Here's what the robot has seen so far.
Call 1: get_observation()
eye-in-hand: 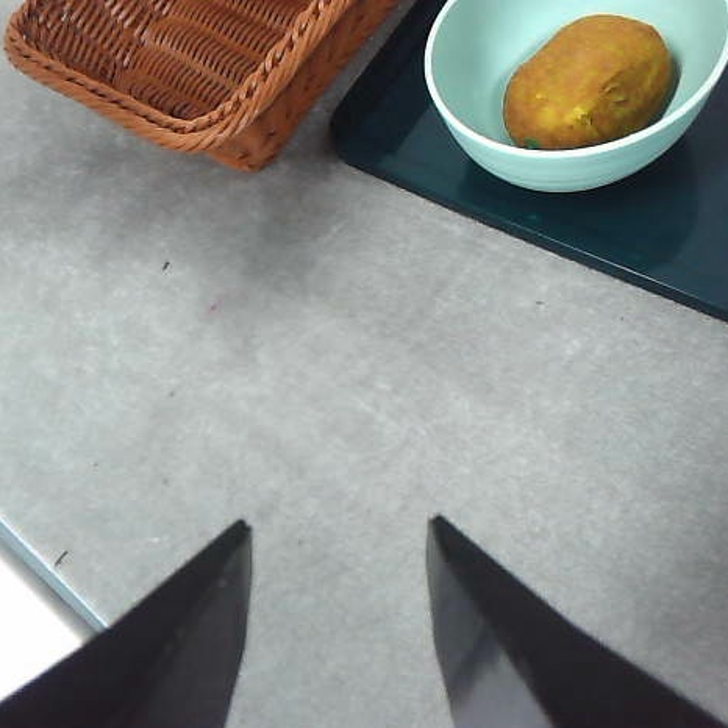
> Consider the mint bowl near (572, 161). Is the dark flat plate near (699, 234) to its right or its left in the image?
right
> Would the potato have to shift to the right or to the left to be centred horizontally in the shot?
left
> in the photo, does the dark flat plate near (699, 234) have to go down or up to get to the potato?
up
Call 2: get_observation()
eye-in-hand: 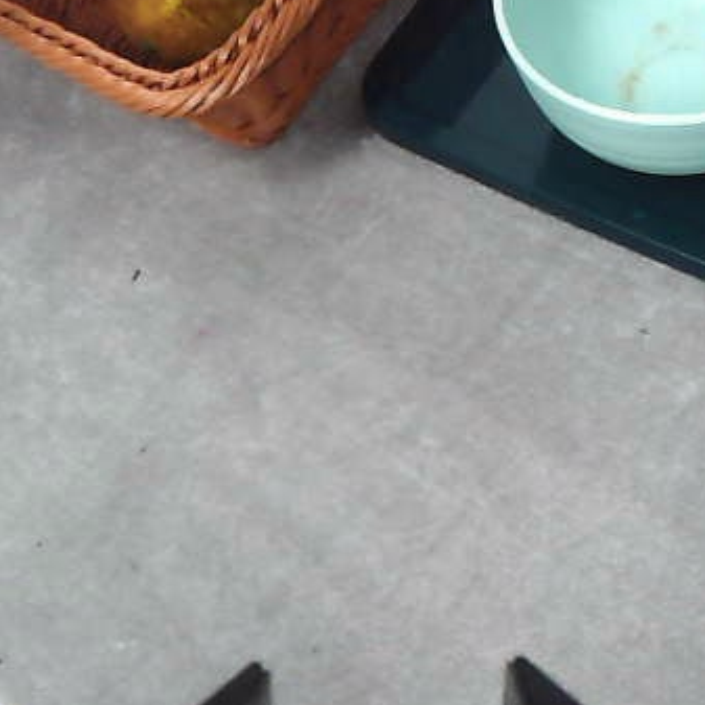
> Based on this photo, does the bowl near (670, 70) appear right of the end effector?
yes
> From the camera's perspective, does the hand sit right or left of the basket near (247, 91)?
right
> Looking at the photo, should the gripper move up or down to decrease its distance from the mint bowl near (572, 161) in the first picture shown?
up
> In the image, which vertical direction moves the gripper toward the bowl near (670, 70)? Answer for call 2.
up
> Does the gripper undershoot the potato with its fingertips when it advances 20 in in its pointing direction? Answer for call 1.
no
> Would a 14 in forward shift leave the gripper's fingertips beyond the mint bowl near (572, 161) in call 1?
yes
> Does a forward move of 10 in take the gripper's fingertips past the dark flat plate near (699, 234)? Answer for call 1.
yes
